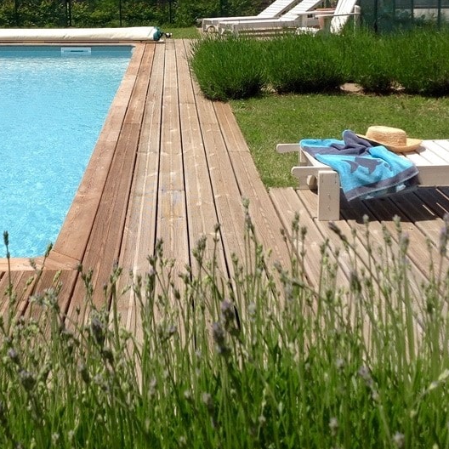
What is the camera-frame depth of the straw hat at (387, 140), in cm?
442.6
